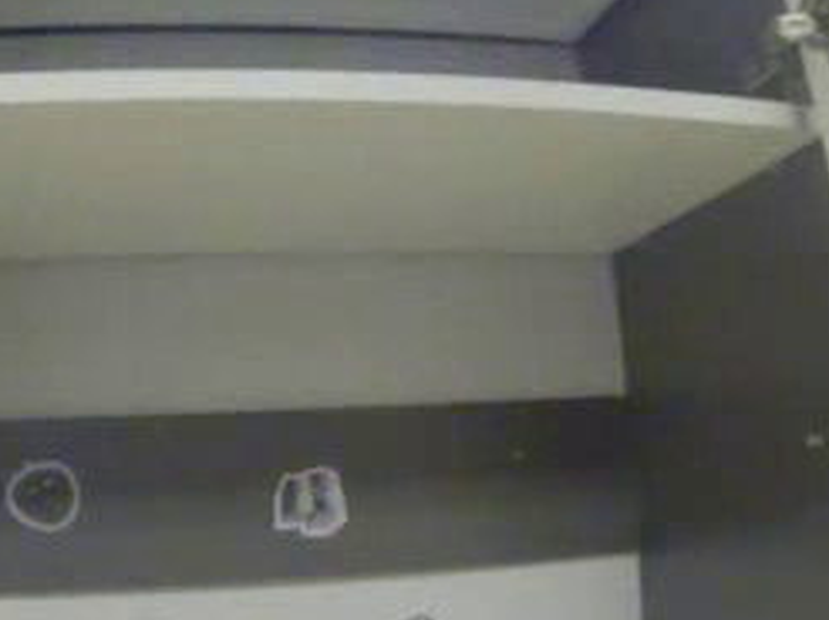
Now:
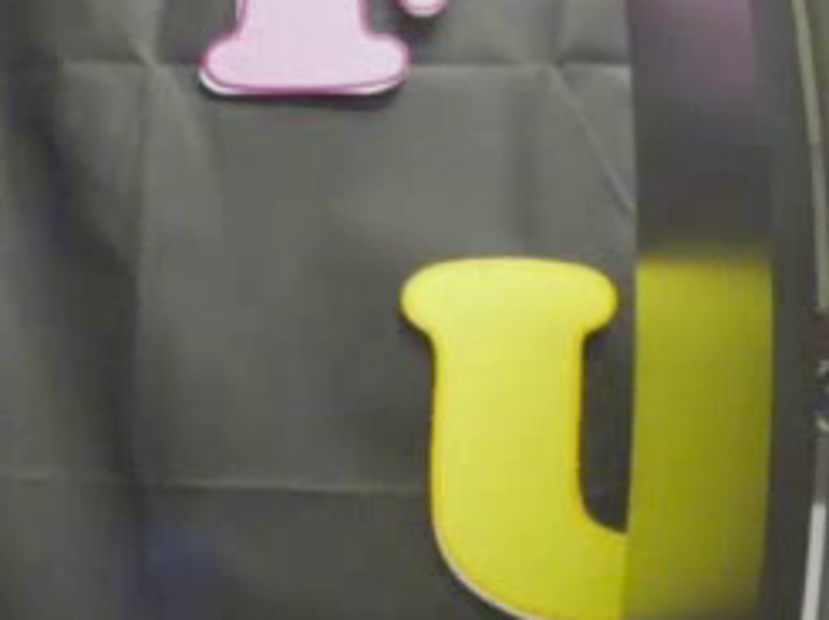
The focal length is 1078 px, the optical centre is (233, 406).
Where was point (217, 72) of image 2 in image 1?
out of view
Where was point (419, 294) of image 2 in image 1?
out of view
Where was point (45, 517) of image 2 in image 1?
out of view
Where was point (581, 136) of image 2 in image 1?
out of view
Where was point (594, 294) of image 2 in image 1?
out of view
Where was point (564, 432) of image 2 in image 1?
out of view
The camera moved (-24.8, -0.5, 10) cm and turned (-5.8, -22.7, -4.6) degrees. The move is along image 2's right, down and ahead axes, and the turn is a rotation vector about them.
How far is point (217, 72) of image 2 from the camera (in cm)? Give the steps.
Same point in image 1: out of view, so can't triangulate
Estimated depth ≈ 112.6 cm
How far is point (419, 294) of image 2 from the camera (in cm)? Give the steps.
Same point in image 1: out of view, so can't triangulate
Estimated depth ≈ 98.1 cm
